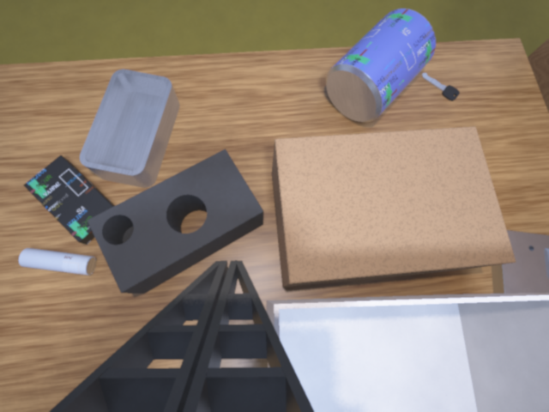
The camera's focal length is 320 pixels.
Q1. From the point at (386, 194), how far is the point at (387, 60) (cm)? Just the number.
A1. 14.8

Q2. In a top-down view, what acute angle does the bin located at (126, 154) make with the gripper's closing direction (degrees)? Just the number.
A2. 78

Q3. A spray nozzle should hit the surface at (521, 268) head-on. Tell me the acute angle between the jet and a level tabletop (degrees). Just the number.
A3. 90

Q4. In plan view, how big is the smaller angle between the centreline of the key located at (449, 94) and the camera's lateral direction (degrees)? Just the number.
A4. 39

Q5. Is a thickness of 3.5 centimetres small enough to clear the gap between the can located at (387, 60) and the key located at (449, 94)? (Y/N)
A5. N

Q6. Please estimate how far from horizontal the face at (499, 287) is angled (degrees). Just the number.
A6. 89

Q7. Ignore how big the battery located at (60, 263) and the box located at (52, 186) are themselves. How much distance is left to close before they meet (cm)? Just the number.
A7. 1.1

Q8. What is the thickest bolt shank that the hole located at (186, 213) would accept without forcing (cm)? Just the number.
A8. 3.6

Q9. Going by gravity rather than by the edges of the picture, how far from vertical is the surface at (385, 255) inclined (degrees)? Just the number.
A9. 90

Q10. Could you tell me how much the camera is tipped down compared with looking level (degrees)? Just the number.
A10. 74

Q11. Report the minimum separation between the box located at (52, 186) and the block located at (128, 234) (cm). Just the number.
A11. 1.1

